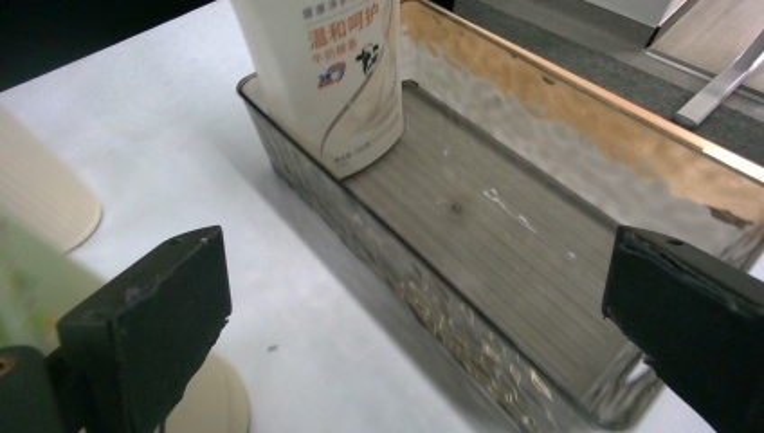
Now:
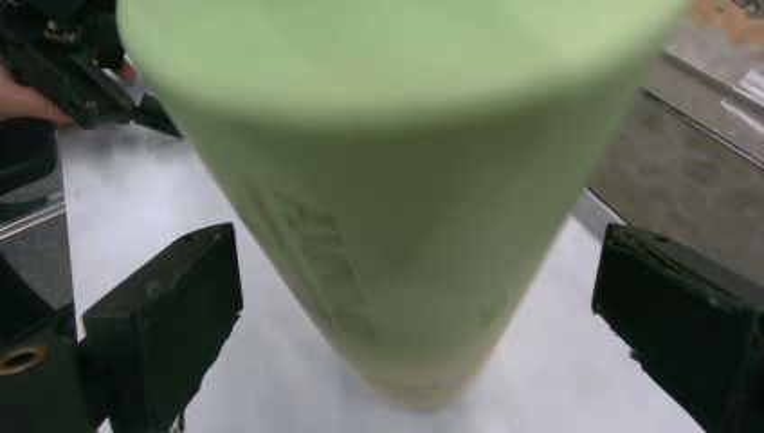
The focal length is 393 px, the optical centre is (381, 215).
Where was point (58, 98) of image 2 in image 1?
out of view
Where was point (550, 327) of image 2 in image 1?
[307, 400]
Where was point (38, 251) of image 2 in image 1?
out of view
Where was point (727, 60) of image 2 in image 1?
[474, 107]
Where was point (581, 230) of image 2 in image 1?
[344, 293]
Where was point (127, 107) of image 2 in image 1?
out of view
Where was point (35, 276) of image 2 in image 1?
out of view
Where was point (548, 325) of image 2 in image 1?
[305, 399]
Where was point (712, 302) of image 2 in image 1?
on the gripper
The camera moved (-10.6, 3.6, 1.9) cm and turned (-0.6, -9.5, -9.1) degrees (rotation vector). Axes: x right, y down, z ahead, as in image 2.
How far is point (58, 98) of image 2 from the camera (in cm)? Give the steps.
In image 1: out of view, so can't triangulate
Estimated depth ≈ 25.4 cm
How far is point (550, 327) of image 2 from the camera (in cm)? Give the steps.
In image 1: (307, 400)
Lens distortion: small
With the camera's turn undone = (307, 400) rotated by (0.6, 9.5, 9.1) degrees = (346, 382)
Disparity in x = 346 − 550 = -204 px
Pixels from centre = 346 − 381 = -35 px
Depth = (focal length × move right − pixels from centre × move ahead) ÷ disparity = (393 × (-10.6) − (-35) × 1.9) ÷ (-204) = (-4165.8 − (-66.5)) ÷ (-204) = -4099.3 ÷ (-204) = 20.1 cm
